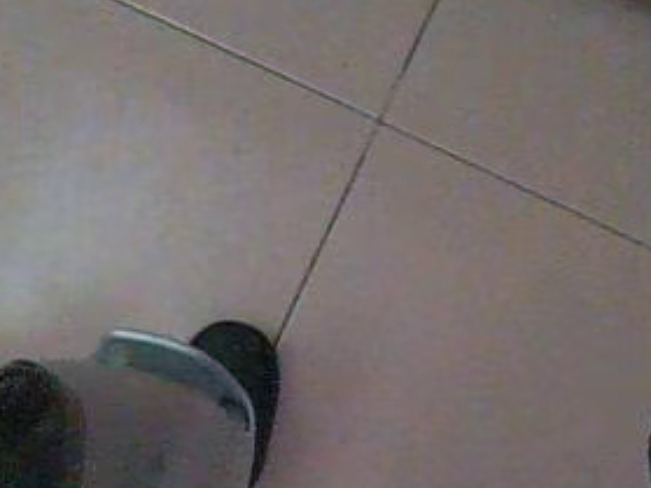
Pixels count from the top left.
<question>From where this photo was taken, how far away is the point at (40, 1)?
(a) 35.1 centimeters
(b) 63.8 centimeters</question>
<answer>b</answer>
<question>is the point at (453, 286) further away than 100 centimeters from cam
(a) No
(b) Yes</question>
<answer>a</answer>
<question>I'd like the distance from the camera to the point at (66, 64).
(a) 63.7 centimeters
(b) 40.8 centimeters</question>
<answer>a</answer>
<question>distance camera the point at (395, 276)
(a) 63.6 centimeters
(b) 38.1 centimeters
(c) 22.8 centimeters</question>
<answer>a</answer>
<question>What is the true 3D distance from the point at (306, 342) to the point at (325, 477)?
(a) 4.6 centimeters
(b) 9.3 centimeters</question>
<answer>b</answer>
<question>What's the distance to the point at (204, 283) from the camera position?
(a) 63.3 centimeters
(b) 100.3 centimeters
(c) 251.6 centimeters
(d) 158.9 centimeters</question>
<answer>a</answer>
